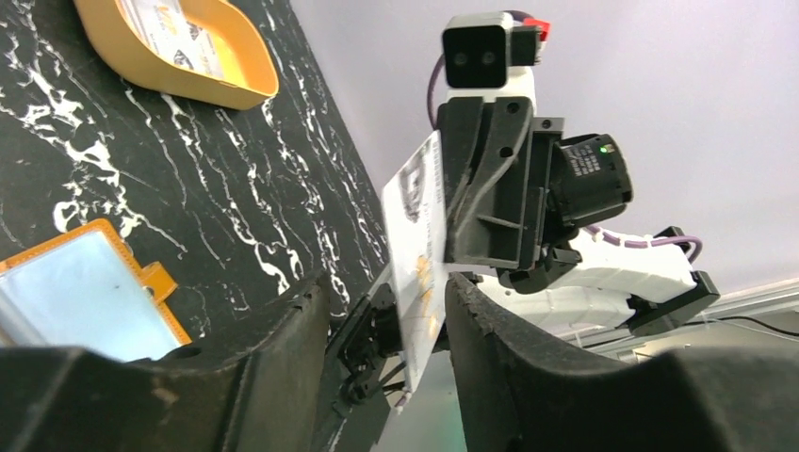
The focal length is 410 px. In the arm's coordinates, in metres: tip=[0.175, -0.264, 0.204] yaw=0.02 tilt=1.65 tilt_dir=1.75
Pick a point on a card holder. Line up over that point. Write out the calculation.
Card holder: pixel (81, 297)
Spot straight below the gripper: (385, 278)
Gap right in the picture ≈ -0.022 m
Gap up in the picture ≈ 0.041 m, ignoring height (the point only appears below the landing spot because of the viewpoint)
Picture right, in the arm's axes = (cos(yaw), sin(yaw)) = (cos(0.02), sin(0.02)) = (1.000, 0.020)
Picture up, in the arm's axes = (-sin(yaw), cos(yaw)) = (-0.020, 1.000)
Move = gap right * picture right + gap up * picture up = -0.022 * (1.000, 0.020) + 0.041 * (-0.020, 1.000) = (-0.023, 0.041) m
Target = tip + move = (0.175, -0.264) + (-0.023, 0.041) = (0.152, -0.223) m
Distance to move = sqrt((-0.023)^2 + 0.041^2) = 0.047 m
Lined up to begin with (within 0.02 m)? 0.047 >= 0.02, so no
